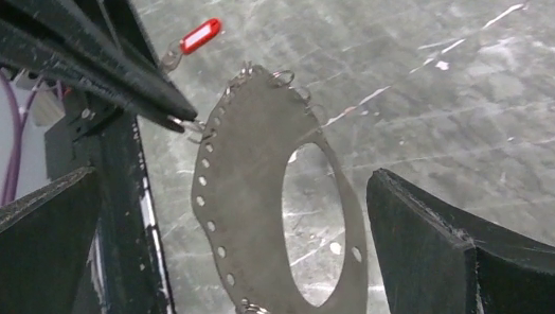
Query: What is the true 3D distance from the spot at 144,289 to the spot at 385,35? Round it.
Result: 27 centimeters
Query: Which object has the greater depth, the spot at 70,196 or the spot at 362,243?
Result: The spot at 362,243
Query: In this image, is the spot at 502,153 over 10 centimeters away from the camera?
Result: Yes
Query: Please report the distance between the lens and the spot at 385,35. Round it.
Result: 34 centimeters
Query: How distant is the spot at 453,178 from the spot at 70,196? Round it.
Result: 23 centimeters
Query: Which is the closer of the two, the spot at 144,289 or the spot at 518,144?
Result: The spot at 518,144
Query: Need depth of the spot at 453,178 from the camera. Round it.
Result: 29 centimeters
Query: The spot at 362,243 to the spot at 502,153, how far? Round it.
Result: 10 centimeters
